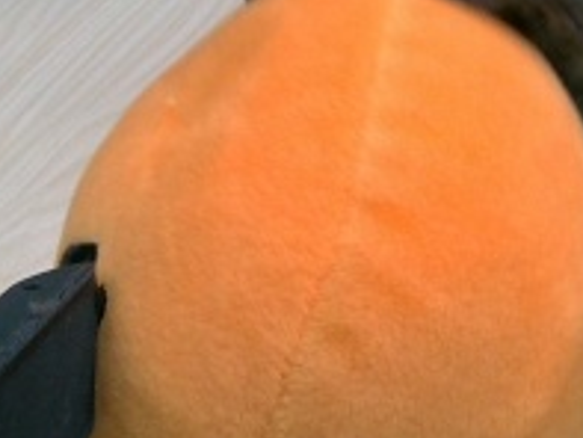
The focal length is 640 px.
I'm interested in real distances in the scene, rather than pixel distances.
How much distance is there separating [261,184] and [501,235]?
0.106 feet

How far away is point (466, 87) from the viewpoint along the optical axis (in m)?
0.090

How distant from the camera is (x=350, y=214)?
0.289 feet

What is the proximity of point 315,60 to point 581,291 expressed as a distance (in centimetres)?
4.9

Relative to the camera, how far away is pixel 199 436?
0.078 m

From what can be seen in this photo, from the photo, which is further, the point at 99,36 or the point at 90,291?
the point at 99,36

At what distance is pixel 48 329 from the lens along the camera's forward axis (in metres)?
0.073

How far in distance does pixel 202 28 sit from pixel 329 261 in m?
0.304

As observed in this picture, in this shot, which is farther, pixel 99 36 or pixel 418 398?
pixel 99 36

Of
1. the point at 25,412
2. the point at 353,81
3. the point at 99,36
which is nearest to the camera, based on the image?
the point at 25,412

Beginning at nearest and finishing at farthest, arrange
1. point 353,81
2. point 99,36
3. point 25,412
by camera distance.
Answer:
point 25,412 → point 353,81 → point 99,36

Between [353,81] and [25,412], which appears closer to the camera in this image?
[25,412]

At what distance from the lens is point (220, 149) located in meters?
0.100

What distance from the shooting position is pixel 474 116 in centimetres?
8.8

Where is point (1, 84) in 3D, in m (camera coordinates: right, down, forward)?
(-0.141, -0.065, 0.316)

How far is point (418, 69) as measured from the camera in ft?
0.295

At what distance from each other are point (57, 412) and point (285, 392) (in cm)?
2.7

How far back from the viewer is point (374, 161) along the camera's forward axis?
9.1 cm

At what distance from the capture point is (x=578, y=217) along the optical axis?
0.298 feet

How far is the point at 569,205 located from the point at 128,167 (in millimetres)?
64

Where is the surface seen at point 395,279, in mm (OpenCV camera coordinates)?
(13, 8, 79)

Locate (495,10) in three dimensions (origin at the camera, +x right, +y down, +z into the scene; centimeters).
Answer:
(3.8, -3.9, 12.1)

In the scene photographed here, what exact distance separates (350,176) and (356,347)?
1.10 inches
